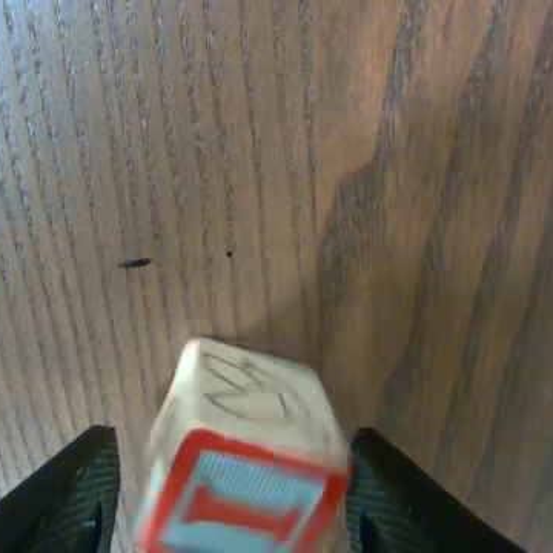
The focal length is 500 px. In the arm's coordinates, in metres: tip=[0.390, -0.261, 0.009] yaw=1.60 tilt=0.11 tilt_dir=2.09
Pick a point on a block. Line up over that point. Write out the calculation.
Block: at (249, 452)
Spot straight below the gripper: (223, 453)
Error right in the picture: about 0.004 m
Error up in the picture: about 0.006 m
Picture right, in the arm's axes = (cos(yaw), sin(yaw)) = (cos(1.60), sin(1.60)) = (-0.029, 1.000)
Picture up, in the arm's axes = (-sin(yaw), cos(yaw)) = (-1.000, -0.029)
Move = error right * picture right + error up * picture up = 0.004 * (-0.029, 1.000) + 0.006 * (-1.000, -0.029) = (-0.006, 0.004) m
New position = tip + move = (0.390, -0.261) + (-0.006, 0.004) = (0.384, -0.257) m
Distance to move = sqrt((-0.006)^2 + 0.004^2) = 0.007 m
Already lined up (within 0.02 m)? 0.007 < 0.02, so yes
